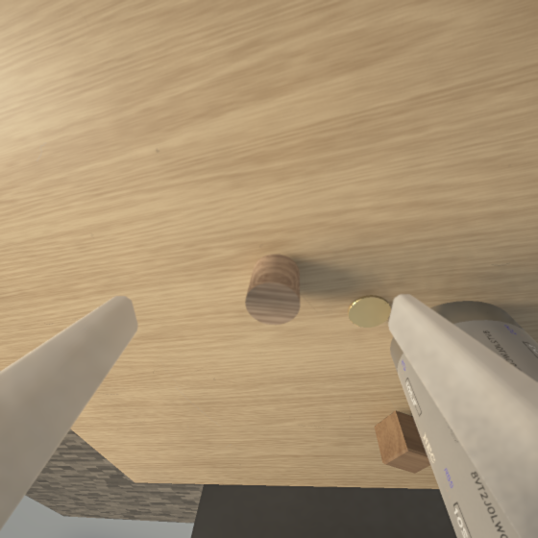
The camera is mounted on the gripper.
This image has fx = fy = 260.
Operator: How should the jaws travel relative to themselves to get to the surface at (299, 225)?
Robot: Right by 1.7 cm / up by 2.6 cm / forward by 3.6 cm
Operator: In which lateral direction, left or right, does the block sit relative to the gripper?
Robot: Right
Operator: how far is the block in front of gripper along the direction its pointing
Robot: 2.8 cm
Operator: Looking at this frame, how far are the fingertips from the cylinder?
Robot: 1.5 cm
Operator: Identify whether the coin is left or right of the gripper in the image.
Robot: Right
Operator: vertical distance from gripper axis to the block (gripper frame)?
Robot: Down by 12.9 cm
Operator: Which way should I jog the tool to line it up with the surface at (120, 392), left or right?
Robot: Left
